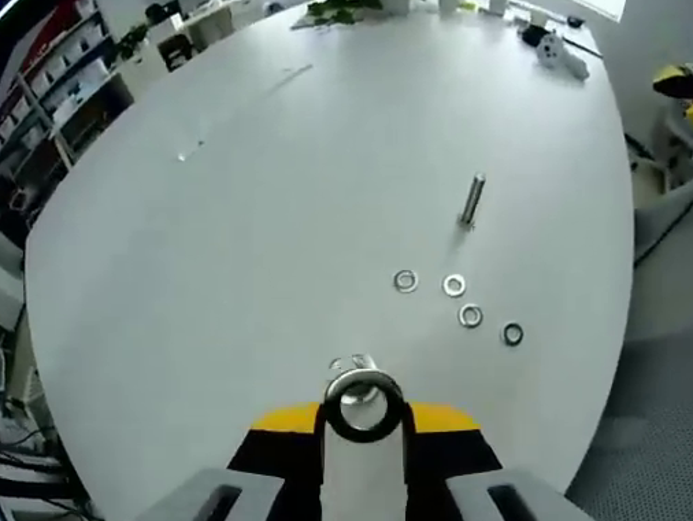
Find a steel washer. Give the pixel, then the depth in mm.
(x=363, y=405), 193 mm

How far away does the point at (x=170, y=102) sit from the point where this was shot? In mm, please. No need to be exact. Digits only.
529

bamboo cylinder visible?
No.

At which pixel can you see a loose bolt, and how far away, in mm?
(x=471, y=199), 220 mm

